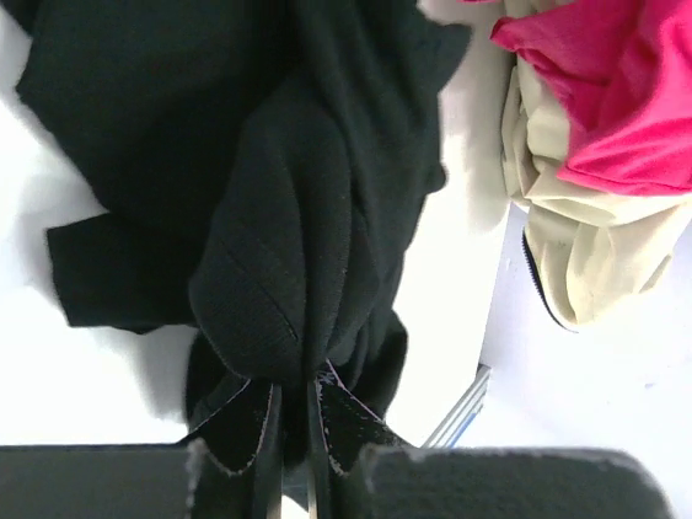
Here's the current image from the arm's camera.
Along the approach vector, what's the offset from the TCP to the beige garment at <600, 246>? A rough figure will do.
Roughly 0.16 m.
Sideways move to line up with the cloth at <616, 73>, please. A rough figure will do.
Looks like 0.15 m right.
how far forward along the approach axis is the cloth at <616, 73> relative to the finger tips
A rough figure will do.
About 0.14 m.
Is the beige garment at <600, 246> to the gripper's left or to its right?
Right, I think.
